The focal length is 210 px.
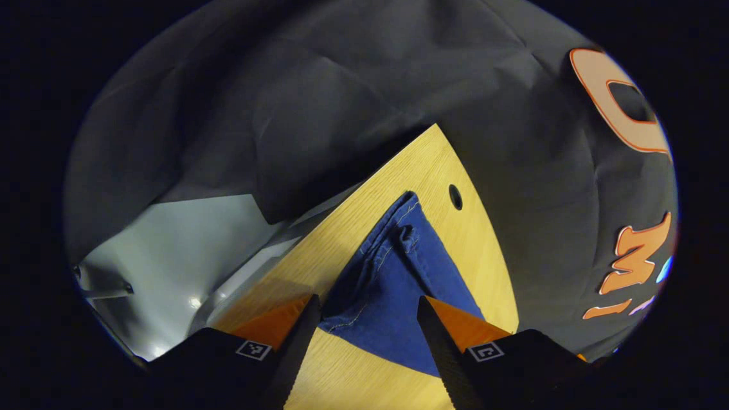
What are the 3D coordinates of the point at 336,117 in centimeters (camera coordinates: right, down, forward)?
(-6.7, -23.8, 44.8)

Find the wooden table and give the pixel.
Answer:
(369, 388)

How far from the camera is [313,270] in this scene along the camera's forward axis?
0.493ft

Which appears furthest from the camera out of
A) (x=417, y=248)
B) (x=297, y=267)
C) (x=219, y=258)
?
(x=219, y=258)

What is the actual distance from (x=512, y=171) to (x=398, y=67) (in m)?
0.361

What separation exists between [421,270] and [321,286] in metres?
0.124

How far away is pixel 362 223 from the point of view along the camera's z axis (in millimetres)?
200

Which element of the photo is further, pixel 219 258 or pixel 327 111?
pixel 219 258

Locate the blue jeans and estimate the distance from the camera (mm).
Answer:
(391,278), 192 mm

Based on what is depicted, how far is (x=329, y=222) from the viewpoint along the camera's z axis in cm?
17.5

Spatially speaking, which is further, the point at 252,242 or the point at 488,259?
the point at 252,242

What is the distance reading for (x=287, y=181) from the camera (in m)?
0.639

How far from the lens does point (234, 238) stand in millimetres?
745

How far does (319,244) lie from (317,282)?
3.5cm

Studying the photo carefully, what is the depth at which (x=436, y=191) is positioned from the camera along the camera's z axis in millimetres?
330

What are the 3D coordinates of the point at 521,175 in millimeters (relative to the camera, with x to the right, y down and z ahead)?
(365, -82, 374)

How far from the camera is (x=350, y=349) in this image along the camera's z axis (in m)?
0.141

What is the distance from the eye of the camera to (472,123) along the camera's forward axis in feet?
1.245

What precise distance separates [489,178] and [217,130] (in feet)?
2.307
